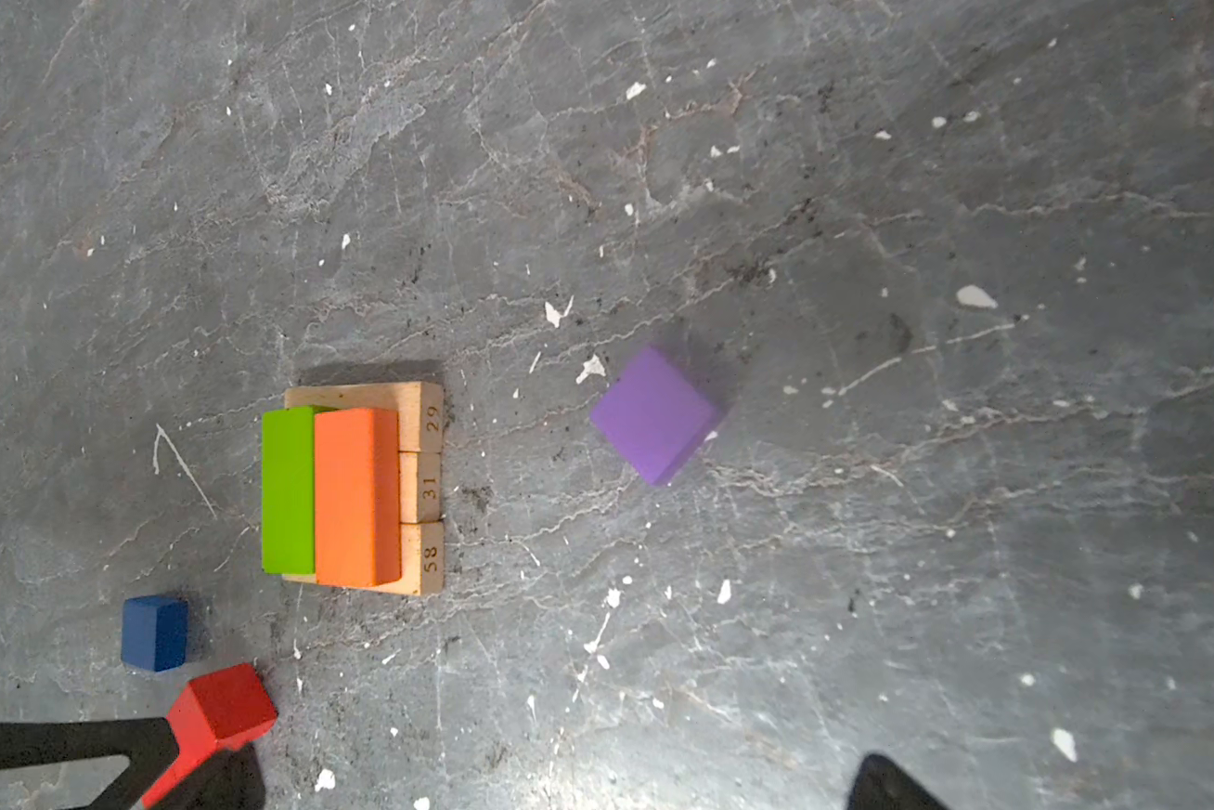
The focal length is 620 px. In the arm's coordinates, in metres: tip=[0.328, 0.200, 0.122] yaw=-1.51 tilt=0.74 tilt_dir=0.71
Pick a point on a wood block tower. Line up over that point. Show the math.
Wood block tower: at (354, 494)
Where the gripper would land: (718, 635)
Gap right in the image ~ -0.122 m
Gap up in the image ~ 0.039 m
Image right, in the arm's axes = (cos(yaw), sin(yaw)) = (cos(-1.51), sin(-1.51)) = (0.061, -0.998)
Image up, in the arm's axes = (-sin(yaw), cos(yaw)) = (0.998, 0.061)
Move = gap right * image right + gap up * image up = -0.122 * (0.061, -0.998) + 0.039 * (0.998, 0.061) = (0.031, 0.124) m
Target = tip + move = (0.328, 0.200) + (0.031, 0.124) = (0.359, 0.324) m
Length of the move = sqrt(0.031**2 + 0.124**2) = 0.128 m
Lined up to begin with (within 0.02 m)? 0.128 >= 0.02, so no
